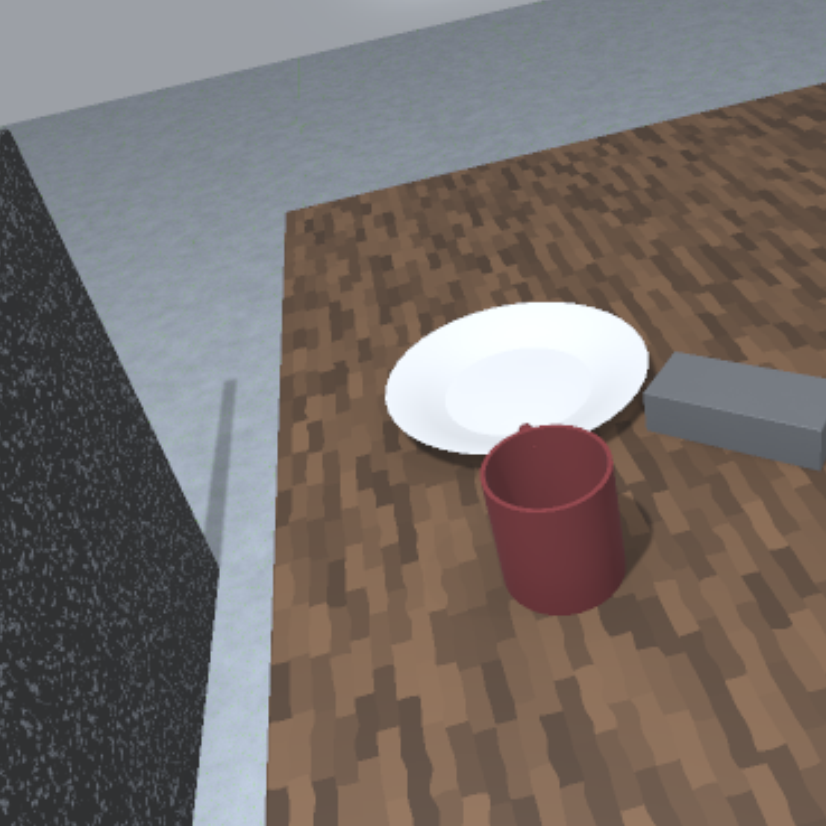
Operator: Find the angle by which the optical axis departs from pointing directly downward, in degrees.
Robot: about 55 degrees
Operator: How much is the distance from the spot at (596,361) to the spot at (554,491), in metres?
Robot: about 0.194 m
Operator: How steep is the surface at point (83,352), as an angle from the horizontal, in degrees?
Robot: about 90 degrees
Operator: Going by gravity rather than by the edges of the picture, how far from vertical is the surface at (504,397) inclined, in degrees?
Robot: about 90 degrees
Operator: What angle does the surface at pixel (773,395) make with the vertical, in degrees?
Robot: about 90 degrees
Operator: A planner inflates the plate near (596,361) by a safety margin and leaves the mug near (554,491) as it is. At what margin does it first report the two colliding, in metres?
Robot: about 0.024 m
